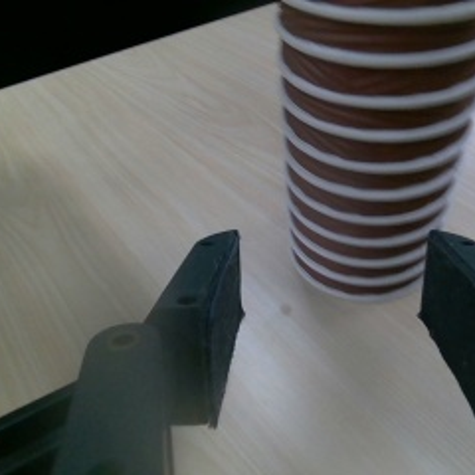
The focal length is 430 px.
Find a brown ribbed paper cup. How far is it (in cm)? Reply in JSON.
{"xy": [382, 60], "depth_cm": 14.2}
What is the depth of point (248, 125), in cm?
36.7
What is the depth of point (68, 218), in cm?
29.3
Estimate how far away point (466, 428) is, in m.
0.18
